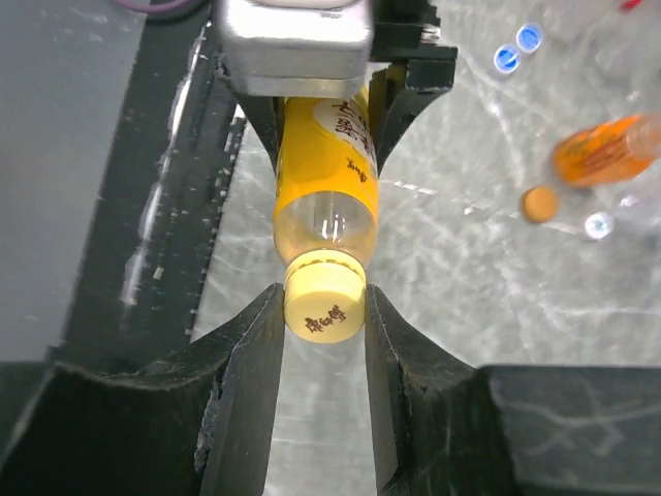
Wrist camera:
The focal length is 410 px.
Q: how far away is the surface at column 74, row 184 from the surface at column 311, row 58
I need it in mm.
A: 371 millimeters or so.
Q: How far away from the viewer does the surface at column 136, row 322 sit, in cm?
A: Close to 39.3 centimeters.
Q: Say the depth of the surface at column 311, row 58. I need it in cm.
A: I'd say 11.3 centimeters.
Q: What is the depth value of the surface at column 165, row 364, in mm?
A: Its depth is about 80 millimeters.
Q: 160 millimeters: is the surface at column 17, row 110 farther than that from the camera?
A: yep
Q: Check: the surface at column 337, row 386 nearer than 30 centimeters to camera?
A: nope
